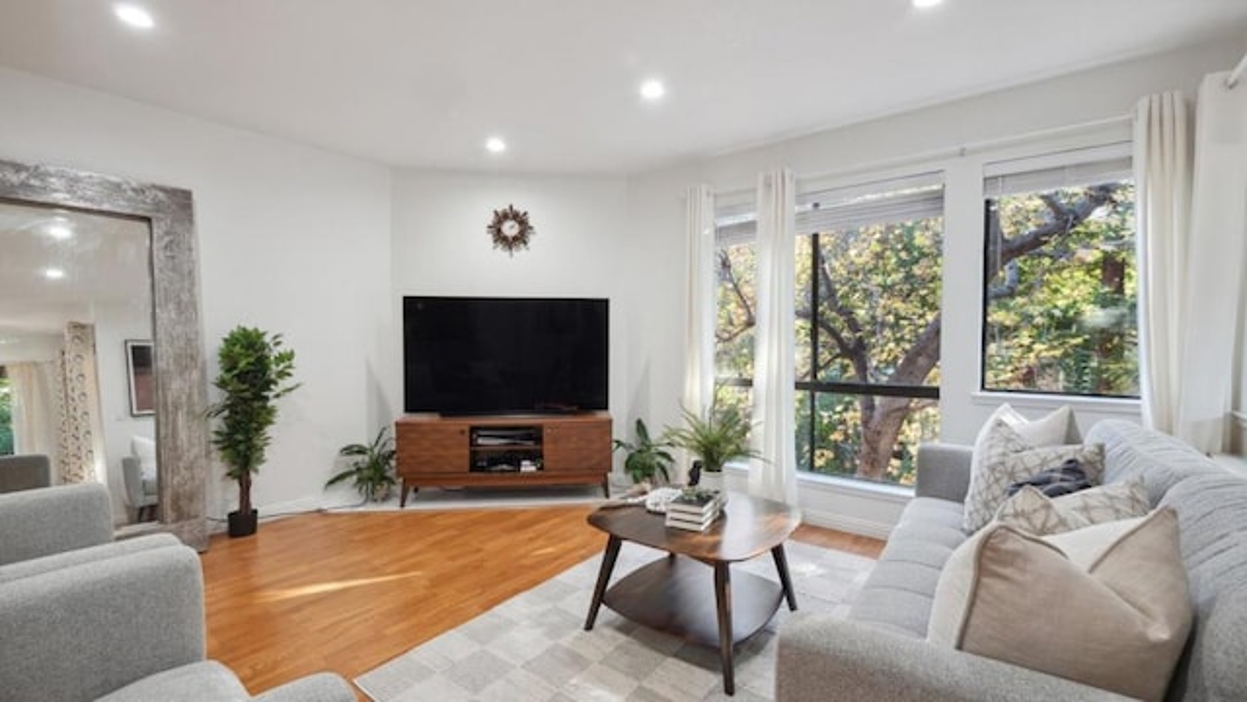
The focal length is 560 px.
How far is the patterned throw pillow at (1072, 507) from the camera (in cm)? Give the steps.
Edge pixels: (993, 517), (1151, 504)
Actual size ≈ 38.3 cm
Size in the image = √((1151 − 993)² + (517 − 504)²) = 159 px
Distance = focal length × actual size / size in the image = 560 × 38.3 / 159 = 134.9 cm
